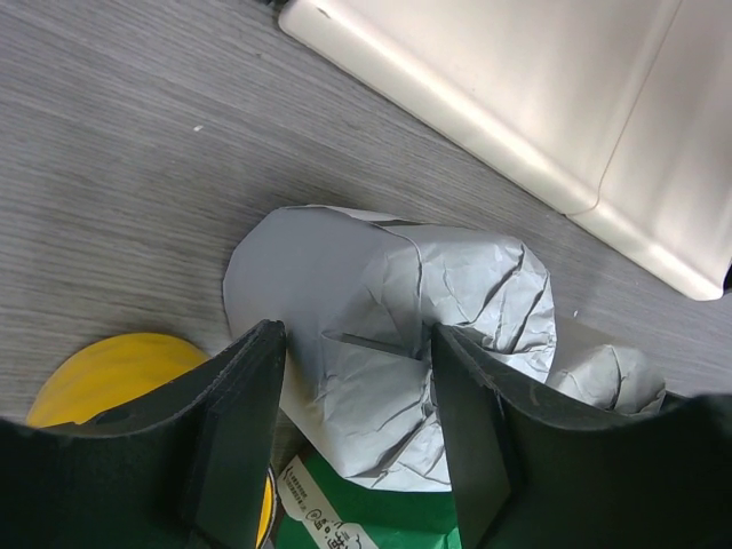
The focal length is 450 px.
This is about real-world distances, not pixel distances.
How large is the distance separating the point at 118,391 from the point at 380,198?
0.525 feet

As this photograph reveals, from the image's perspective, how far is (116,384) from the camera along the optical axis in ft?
0.486

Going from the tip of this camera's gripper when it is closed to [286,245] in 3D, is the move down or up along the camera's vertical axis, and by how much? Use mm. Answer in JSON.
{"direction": "up", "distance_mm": 30}

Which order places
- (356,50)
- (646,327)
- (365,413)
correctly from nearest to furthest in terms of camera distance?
1. (365,413)
2. (356,50)
3. (646,327)

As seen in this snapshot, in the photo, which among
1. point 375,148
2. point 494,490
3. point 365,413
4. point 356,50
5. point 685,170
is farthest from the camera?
point 685,170

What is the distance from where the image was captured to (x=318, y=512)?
0.210m

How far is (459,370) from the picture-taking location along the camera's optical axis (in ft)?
0.361

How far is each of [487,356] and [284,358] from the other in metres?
0.070

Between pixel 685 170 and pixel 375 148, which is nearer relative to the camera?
pixel 375 148

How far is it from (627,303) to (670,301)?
0.074 meters

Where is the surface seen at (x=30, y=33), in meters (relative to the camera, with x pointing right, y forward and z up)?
(-0.124, 0.164, 0.090)

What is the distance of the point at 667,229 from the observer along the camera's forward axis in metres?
0.352

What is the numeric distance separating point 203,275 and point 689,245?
383mm

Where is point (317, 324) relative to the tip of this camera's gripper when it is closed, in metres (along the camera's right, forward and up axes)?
(-0.011, -0.017, 0.004)

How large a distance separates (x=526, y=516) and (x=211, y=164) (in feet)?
0.618

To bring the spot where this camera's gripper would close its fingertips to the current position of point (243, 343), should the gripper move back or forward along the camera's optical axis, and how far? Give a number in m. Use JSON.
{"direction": "back", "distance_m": 0.029}

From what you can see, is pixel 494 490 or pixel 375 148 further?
pixel 375 148

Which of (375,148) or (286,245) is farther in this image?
(375,148)

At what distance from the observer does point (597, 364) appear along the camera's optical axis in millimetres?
199

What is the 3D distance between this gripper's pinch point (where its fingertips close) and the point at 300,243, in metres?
0.041

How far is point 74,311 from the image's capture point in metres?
0.192

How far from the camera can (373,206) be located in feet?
0.820

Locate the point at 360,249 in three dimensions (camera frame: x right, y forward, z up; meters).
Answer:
(-0.002, 0.136, 0.008)

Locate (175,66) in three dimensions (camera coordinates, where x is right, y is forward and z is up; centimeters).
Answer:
(-8.1, 18.8, 8.9)

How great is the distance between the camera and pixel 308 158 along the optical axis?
8.89 inches

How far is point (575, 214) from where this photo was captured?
311 mm

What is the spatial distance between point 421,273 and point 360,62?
0.412 feet
